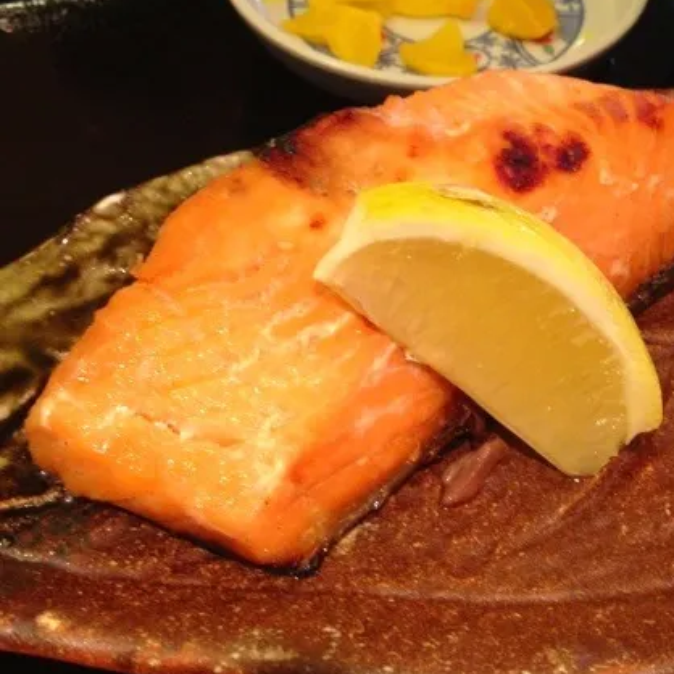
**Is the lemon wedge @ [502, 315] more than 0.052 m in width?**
Nope.

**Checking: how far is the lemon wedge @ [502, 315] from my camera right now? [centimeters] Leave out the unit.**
27.9

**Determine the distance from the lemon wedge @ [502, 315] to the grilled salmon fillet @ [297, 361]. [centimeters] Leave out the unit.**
3.5

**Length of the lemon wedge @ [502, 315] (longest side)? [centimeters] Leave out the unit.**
6.1

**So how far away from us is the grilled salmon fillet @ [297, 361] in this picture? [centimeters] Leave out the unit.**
28.0

